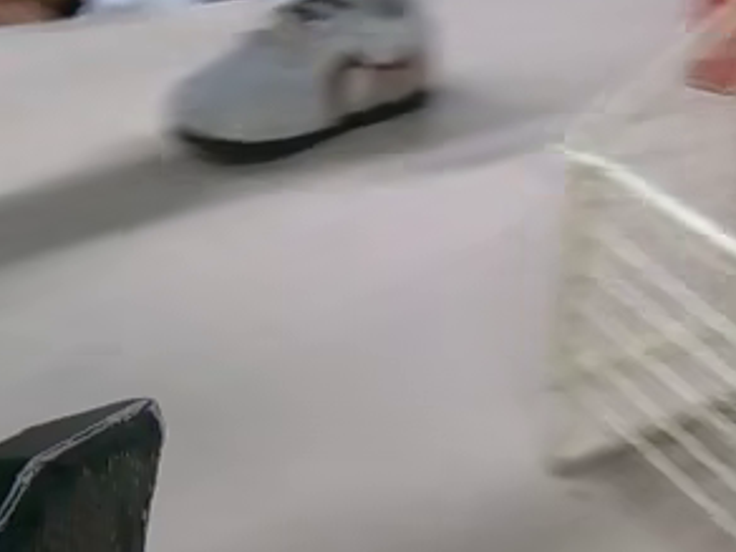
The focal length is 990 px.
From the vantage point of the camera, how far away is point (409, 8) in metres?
0.500

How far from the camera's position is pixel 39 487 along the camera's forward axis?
0.074m

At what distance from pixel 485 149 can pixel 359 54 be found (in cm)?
7.7

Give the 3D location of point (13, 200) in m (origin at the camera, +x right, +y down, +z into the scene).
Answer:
(-0.155, -0.032, 0.444)

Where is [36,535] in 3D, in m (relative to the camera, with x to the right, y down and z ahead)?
(-0.024, 0.019, 0.073)

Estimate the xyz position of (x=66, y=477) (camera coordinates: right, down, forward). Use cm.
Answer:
(-2.4, 1.6, 7.8)

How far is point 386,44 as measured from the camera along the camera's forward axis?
0.490 m

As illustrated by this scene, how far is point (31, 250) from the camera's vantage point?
0.406 meters

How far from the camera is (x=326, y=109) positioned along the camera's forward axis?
1.561 feet

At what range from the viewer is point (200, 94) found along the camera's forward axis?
47.8cm

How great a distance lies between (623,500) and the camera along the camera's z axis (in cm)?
28.3

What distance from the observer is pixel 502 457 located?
29.9 centimetres

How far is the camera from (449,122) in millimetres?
516
